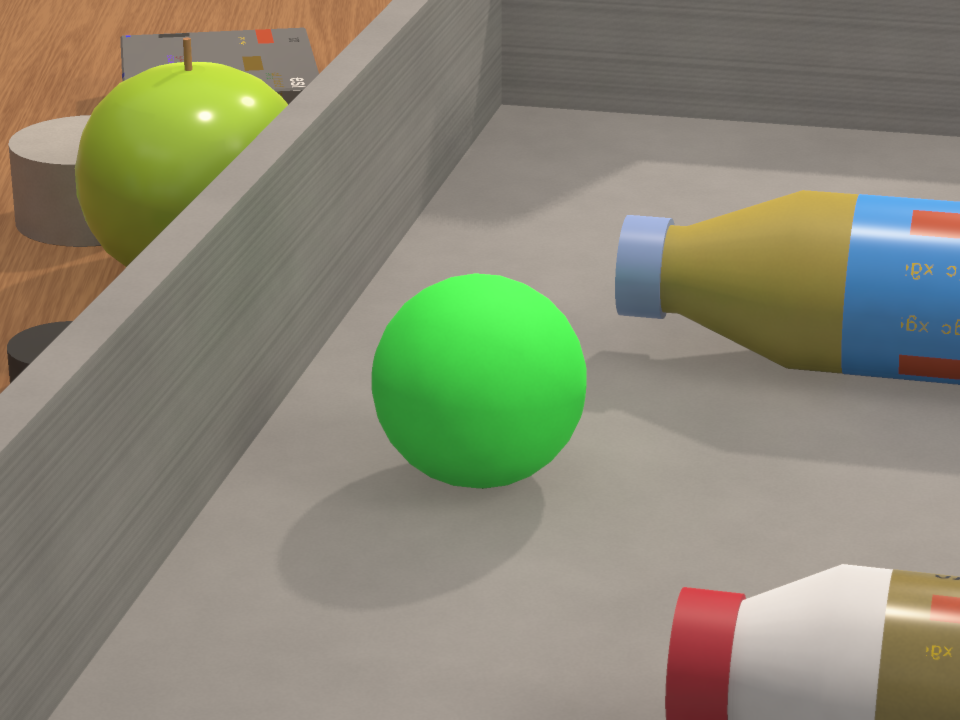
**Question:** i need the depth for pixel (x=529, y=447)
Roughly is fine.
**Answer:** About 62 centimetres

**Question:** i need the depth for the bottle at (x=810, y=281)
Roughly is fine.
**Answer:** About 68 centimetres

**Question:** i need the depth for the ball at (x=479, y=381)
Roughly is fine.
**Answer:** About 61 centimetres

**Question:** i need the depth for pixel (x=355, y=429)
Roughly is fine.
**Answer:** About 68 centimetres

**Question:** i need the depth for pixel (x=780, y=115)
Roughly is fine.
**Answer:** About 92 centimetres

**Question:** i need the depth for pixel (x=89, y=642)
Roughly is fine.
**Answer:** About 56 centimetres

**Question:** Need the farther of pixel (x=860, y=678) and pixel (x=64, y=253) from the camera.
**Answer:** Pixel (x=64, y=253)

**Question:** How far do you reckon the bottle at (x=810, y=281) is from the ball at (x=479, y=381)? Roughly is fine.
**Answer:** About 12 centimetres

